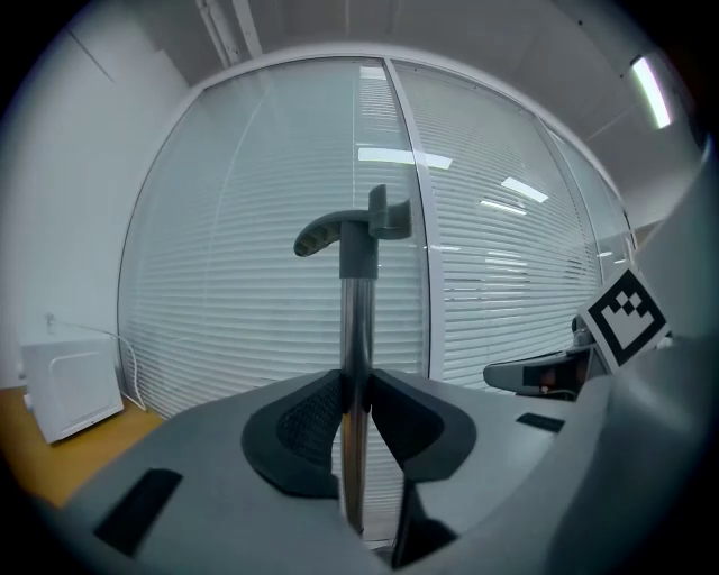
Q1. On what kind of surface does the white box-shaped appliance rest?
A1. The white box-shaped appliance rests on a yellowish-brown, wood-coloured surface.

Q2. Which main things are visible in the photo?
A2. Metal pole with grey handle, glass partition, blinds, white appliance, black-and-white marker, ceiling lights

Q3. Range to the spot at column 458, row 326? I need it in cm.
A3. ~32.0cm

Q4. Compute the depth of the spot at column 310, row 286 in camera coordinates. I need it in cm.
A4. ~31.6cm

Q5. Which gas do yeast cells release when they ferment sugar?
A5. Carbon dioxide

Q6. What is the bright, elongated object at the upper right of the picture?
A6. It is a lit ceiling light.

Q7. Depth reading at the point near column 357, row 298? I need it in cm.
A7. ~9.5cm

